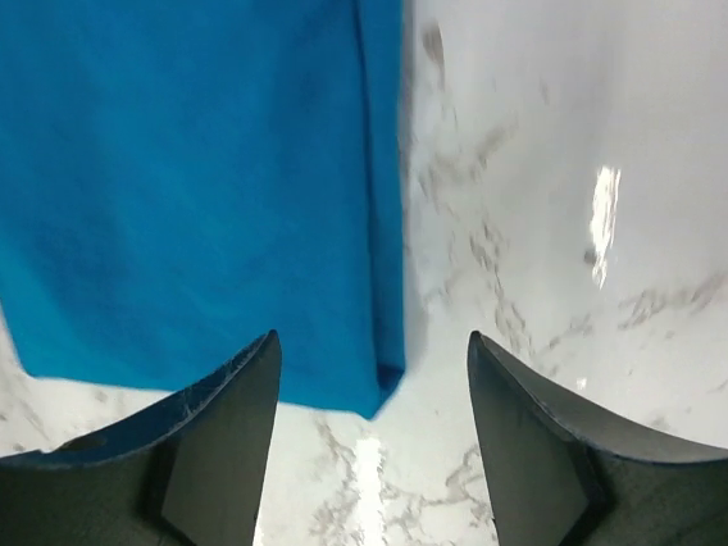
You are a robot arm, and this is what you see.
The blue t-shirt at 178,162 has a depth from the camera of 22cm.
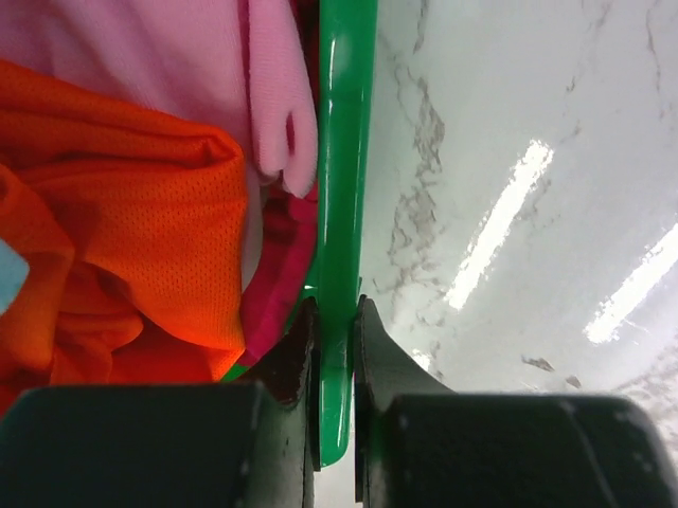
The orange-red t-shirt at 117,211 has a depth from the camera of 13cm.
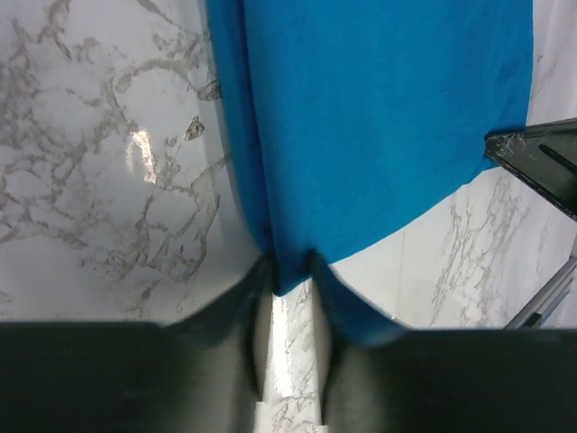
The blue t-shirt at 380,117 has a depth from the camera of 16cm.
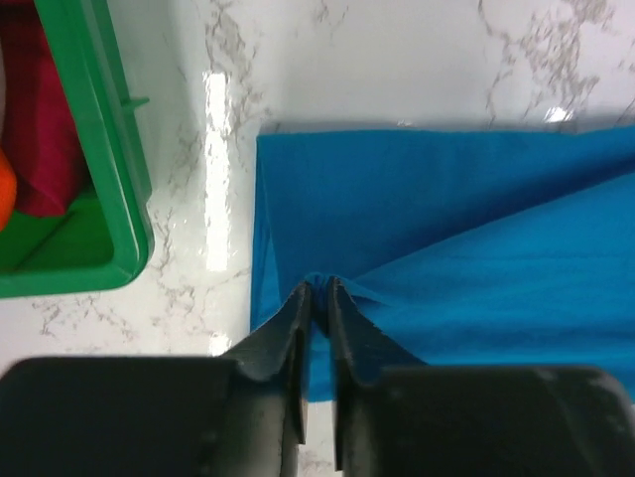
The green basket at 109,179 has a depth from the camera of 13cm.
